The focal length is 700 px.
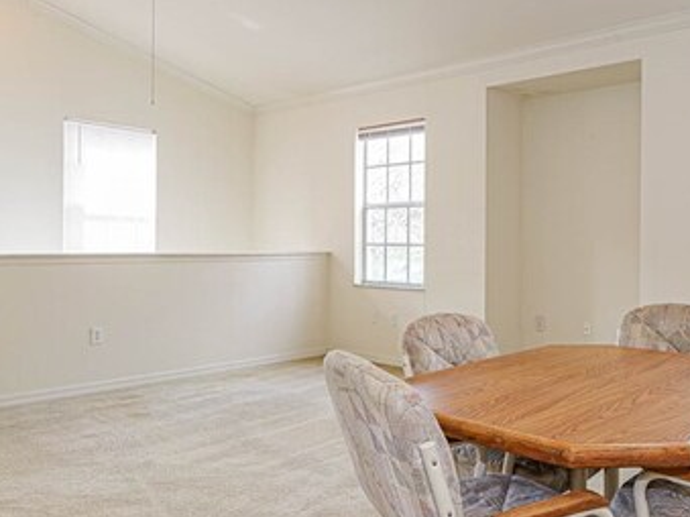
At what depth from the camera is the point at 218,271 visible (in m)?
5.92

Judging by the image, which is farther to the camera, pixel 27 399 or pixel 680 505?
pixel 27 399

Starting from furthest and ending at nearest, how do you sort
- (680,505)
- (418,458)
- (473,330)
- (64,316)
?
(64,316) → (473,330) → (680,505) → (418,458)

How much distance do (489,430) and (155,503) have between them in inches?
77.7

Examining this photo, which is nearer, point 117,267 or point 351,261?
point 117,267

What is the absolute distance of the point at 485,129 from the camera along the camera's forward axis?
541 cm

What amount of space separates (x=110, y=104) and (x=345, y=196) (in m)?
2.26

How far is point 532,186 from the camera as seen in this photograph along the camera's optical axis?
5.63m

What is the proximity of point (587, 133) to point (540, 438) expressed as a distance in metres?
4.23

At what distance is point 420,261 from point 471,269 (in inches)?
26.4

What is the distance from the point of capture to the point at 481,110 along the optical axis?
17.8ft

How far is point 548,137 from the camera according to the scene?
550cm

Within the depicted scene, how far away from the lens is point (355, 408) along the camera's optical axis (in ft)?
4.82

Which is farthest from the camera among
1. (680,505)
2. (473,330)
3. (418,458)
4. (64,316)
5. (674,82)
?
(64,316)

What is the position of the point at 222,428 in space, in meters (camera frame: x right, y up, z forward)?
(-0.70, -1.00, 4.25)

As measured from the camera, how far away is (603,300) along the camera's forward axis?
16.9 ft

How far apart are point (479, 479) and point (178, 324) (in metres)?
4.07

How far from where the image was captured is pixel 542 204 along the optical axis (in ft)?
18.2

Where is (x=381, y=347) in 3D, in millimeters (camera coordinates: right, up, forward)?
(346, -792, 6301)

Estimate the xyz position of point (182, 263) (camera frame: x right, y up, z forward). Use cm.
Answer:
(-126, -4, 569)

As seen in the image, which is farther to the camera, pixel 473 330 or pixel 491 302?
pixel 491 302

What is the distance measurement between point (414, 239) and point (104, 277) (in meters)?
2.49

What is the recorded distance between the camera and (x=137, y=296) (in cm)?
546
